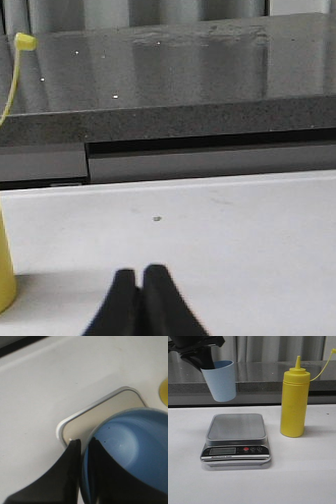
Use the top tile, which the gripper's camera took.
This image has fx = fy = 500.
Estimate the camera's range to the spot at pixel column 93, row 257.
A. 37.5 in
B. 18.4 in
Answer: B.
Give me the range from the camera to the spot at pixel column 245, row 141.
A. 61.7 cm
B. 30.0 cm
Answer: A.
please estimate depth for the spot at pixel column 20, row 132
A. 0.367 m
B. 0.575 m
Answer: B.
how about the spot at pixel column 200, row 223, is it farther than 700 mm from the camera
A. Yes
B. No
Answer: B.
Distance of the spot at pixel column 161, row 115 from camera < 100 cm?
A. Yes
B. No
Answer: A.
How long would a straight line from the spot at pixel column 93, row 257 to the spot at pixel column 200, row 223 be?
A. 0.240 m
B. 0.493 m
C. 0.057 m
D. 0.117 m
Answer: D.
